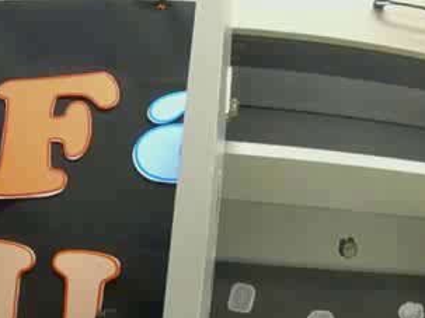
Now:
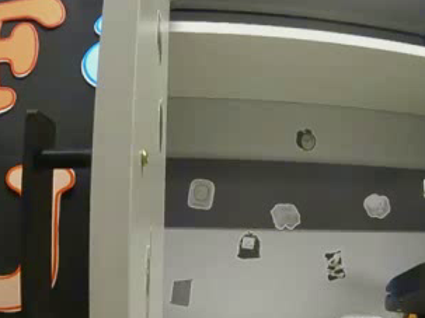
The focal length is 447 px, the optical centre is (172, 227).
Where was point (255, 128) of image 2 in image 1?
[300, 233]
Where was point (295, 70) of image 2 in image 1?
[344, 187]
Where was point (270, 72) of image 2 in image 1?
[319, 186]
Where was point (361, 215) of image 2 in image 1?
out of view
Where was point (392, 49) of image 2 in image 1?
out of view
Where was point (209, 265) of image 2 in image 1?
out of view
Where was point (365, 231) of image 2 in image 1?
out of view
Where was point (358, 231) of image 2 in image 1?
out of view
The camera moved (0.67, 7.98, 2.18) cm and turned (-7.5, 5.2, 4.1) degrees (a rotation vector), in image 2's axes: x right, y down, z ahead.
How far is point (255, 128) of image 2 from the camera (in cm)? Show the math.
In image 1: (300, 233)
Lens distortion: too large to triangulate
Estimated depth ≈ 65.3 cm
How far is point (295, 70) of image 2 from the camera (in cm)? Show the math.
In image 1: (344, 187)
Lens distortion: too large to triangulate
Estimated depth ≈ 50.8 cm
